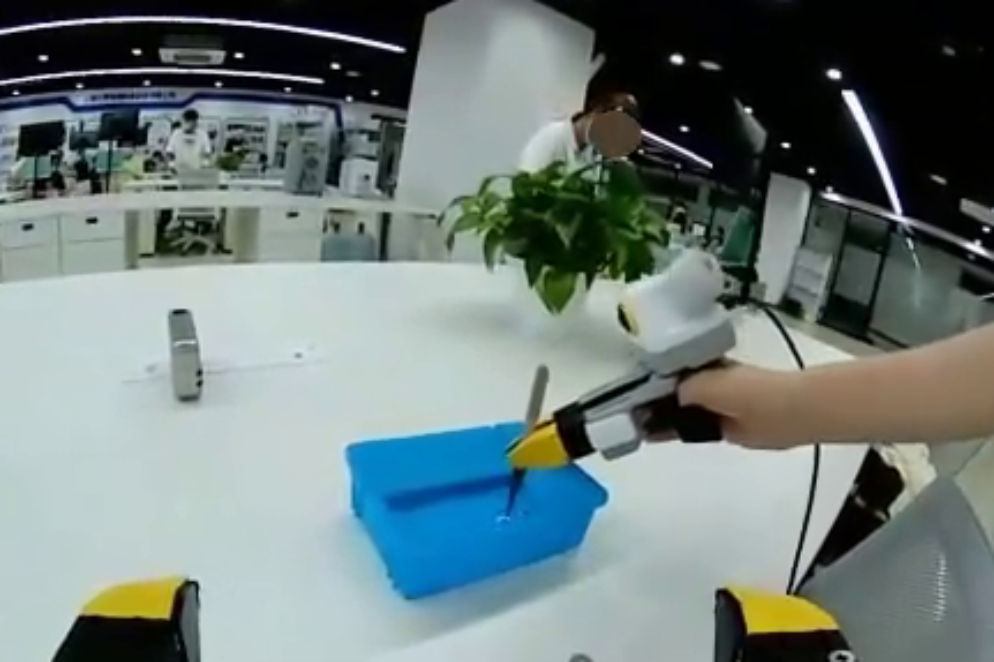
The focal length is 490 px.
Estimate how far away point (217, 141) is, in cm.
498.9
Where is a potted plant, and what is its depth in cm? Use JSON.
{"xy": [582, 227], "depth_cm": 73.9}
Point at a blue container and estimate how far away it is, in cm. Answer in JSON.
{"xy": [427, 492], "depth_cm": 38.9}
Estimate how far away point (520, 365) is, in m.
0.708
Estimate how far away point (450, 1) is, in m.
3.088
